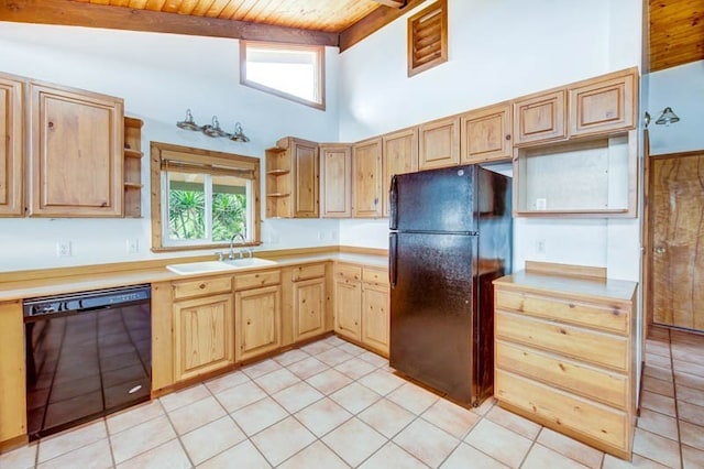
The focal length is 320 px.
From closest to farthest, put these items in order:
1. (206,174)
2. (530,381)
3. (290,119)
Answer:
(530,381) → (206,174) → (290,119)

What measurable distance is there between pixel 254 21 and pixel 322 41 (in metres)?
0.99

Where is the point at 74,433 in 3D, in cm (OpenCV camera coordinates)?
(-179, 128, 204)

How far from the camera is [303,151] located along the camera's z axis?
358cm

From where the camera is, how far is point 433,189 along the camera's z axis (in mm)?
2441

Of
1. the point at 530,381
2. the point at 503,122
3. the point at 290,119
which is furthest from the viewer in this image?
the point at 290,119

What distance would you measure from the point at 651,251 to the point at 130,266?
5590mm

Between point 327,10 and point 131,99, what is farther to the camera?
point 327,10

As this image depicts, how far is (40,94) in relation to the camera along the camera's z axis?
81.0 inches

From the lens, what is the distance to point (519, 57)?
106 inches

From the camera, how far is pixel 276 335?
3.14 metres

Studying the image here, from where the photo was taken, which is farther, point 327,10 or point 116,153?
point 327,10

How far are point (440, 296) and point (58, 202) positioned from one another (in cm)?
276

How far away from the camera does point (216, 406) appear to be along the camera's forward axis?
7.64ft

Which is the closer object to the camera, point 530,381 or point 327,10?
point 530,381

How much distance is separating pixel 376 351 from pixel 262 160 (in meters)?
2.40

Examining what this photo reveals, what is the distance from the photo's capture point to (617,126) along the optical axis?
1988 millimetres

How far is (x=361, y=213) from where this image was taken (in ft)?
11.8

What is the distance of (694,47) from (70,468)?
6321 mm

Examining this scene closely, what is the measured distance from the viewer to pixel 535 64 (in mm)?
2600

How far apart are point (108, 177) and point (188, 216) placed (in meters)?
0.84

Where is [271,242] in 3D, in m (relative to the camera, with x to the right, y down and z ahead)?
(-0.93, 0.10, 3.66)

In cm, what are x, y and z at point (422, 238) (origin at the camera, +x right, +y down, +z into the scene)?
(56, 3, 251)
